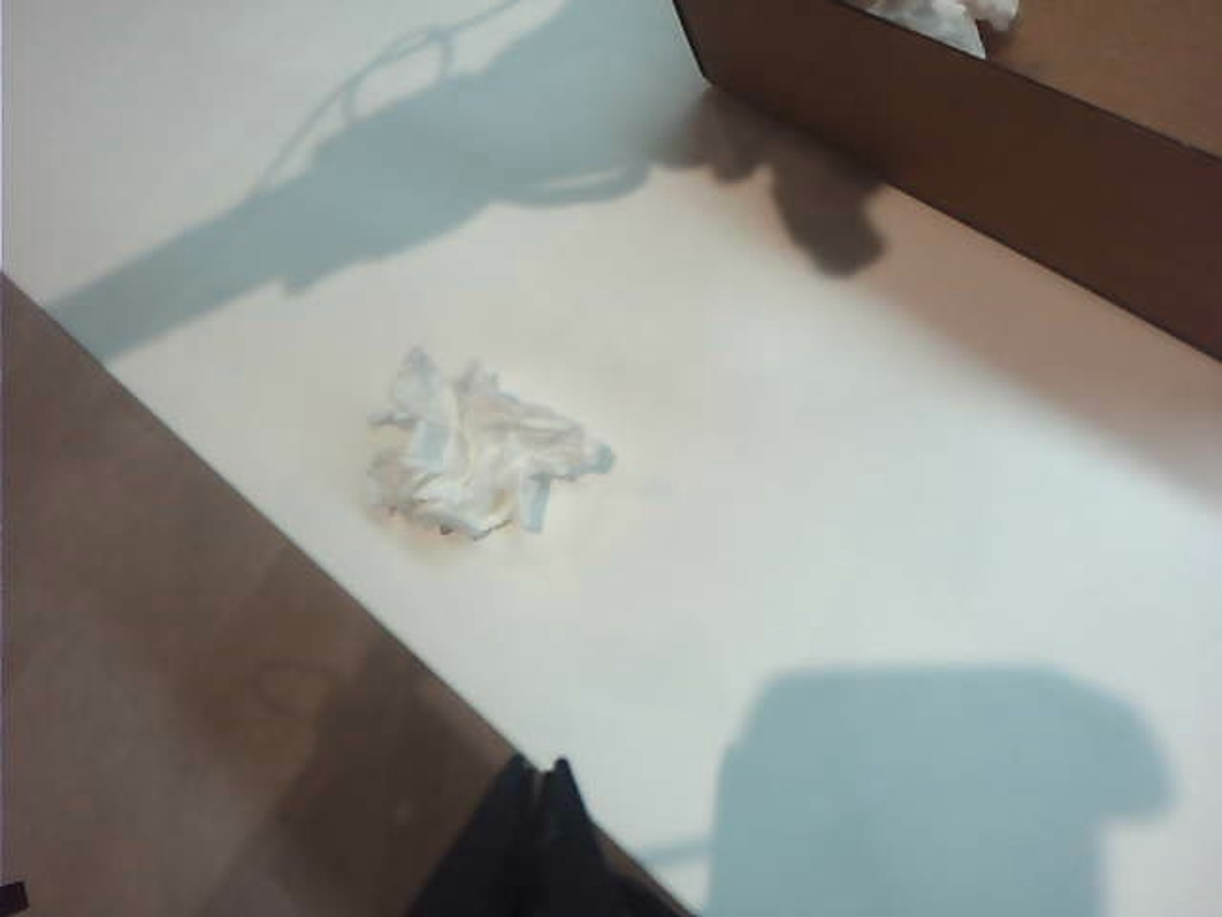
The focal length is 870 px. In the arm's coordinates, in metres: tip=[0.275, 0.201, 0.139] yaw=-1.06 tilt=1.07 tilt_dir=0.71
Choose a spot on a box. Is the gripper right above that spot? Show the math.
Box: pixel (1072, 144)
Going straight down, the gripper lands at: (760, 859)
Offset right in the picture ≈ 0.085 m
Offset up in the picture ≈ 0.133 m
Picture right, in the arm's axes = (cos(yaw), sin(yaw)) = (cos(-1.06), sin(-1.06)) = (0.489, -0.872)
Picture up, in the arm's axes = (-sin(yaw), cos(yaw)) = (0.872, 0.489)
Move = offset right * picture right + offset up * picture up = 0.085 * (0.489, -0.872) + 0.133 * (0.872, 0.489) = (0.158, -0.009) m
New position = tip + move = (0.275, 0.201) + (0.158, -0.009) = (0.433, 0.192) m
Distance to move = sqrt(0.158^2 + (-0.009)^2) = 0.158 m
Lined up (within 0.02 m)? 0.158 >= 0.02, so no
